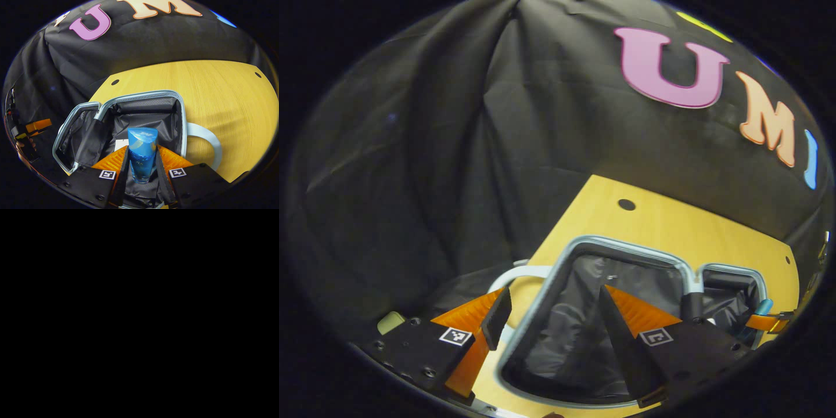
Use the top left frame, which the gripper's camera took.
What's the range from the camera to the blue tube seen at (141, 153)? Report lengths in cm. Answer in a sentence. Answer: From where the picture was taken, the blue tube seen at (141, 153) is about 10.3 cm away.
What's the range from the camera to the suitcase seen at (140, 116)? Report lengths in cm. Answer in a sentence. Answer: From where the picture was taken, the suitcase seen at (140, 116) is about 26.5 cm away.
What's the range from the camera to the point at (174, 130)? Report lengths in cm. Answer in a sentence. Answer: From where the picture was taken, the point at (174, 130) is about 19.6 cm away.
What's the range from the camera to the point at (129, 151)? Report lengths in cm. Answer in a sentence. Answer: From where the picture was taken, the point at (129, 151) is about 11.6 cm away.
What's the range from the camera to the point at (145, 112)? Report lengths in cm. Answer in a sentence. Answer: From where the picture was taken, the point at (145, 112) is about 25.9 cm away.
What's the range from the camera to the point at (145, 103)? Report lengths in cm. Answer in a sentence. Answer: From where the picture was taken, the point at (145, 103) is about 23.6 cm away.
